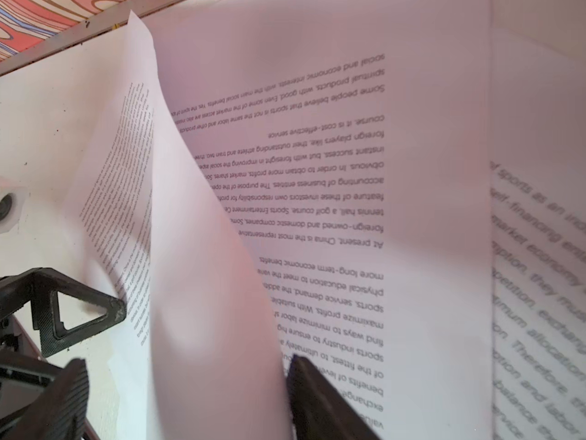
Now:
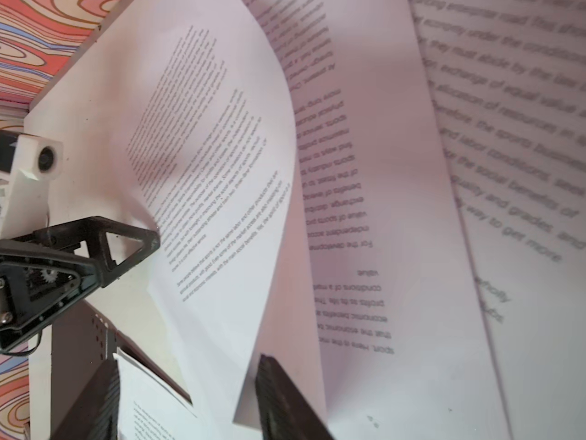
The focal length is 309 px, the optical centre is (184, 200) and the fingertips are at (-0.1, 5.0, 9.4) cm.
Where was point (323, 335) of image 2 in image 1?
out of view
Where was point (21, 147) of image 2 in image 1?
out of view
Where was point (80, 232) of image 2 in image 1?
[26, 292]
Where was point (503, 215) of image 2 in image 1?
out of view
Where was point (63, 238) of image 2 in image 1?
[7, 302]
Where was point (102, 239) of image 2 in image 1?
[53, 299]
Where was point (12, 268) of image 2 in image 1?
out of view
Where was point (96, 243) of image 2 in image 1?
[44, 303]
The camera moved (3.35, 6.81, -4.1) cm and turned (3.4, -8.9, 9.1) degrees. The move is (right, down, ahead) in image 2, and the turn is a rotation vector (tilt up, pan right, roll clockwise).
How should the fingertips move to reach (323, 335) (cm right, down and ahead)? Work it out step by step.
In image 1: out of view, so can't triangulate
Depth ~ 16.4 cm
Right of the camera ~ 7.4 cm
Down from the camera ~ 6.8 cm
From the fingertips = (right, down, depth) - fingertips = (7.4, 6.8, 16.4) - (-0.1, 5.0, 9.4) = (7.5, 1.8, 7.0) cm
Between the fingers? no
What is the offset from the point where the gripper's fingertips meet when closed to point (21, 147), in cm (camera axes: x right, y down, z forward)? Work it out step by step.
In image 1: out of view, so can't triangulate
Depth ~ 24.9 cm
Right of the camera ~ -13.1 cm
Down from the camera ~ -4.0 cm
From the fingertips = (right, down, depth) - fingertips = (-13.1, -4.0, 24.9) - (-0.1, 5.0, 9.4) = (-13.0, -9.0, 15.5) cm
Between the fingers? no
